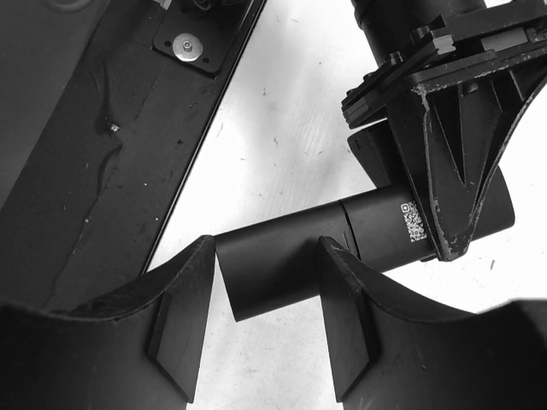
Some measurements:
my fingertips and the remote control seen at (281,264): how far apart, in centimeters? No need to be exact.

The separation between the fingertips and the remote control seen at (281,264) measures 1 cm.

